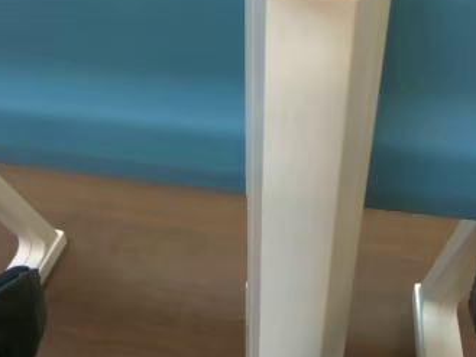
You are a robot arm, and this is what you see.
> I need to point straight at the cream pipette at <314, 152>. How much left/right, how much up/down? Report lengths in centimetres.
1.0 to the right, 2.5 up
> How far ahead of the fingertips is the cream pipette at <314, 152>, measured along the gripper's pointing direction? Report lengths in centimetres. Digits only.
0.8
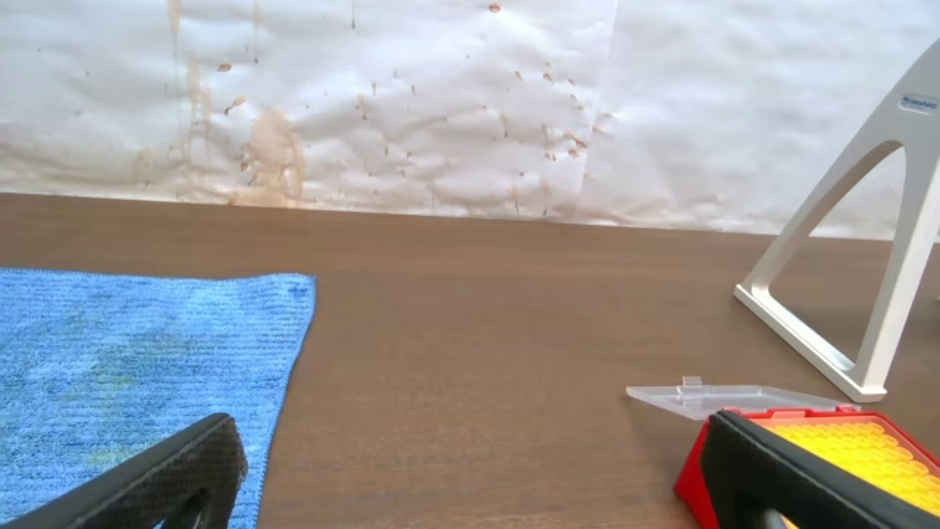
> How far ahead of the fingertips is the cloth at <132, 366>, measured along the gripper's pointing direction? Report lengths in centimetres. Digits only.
17.7
